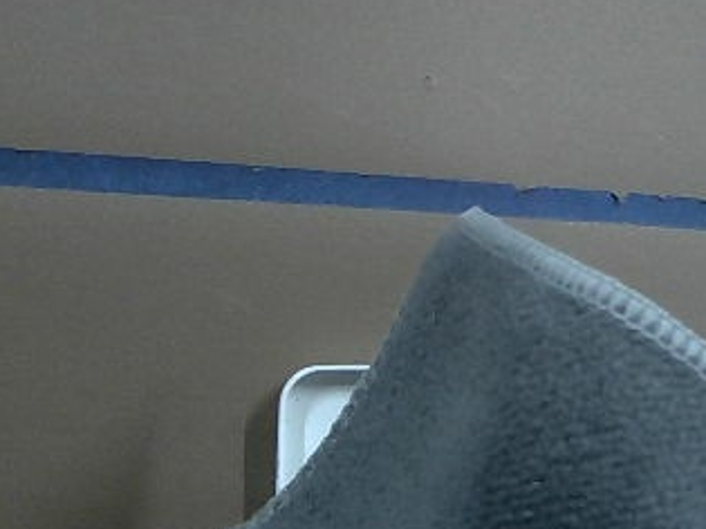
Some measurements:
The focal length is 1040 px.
Operator: Guess how far the surface at (211, 249) is from the lens.
[A] 515 mm [B] 288 mm
Robot: B
Operator: I want to know how far the surface at (599, 303) is from the camera.
[A] 86 mm [B] 295 mm [C] 160 mm [D] 47 mm
Robot: C
Operator: Estimate how far from the lens the surface at (404, 48) is.
[A] 71 mm [B] 184 mm [C] 297 mm [D] 114 mm
Robot: C
Operator: Out of the surface at (135, 469) and the surface at (482, 400), which one is the farther away?
[A] the surface at (482, 400) [B] the surface at (135, 469)
Robot: B
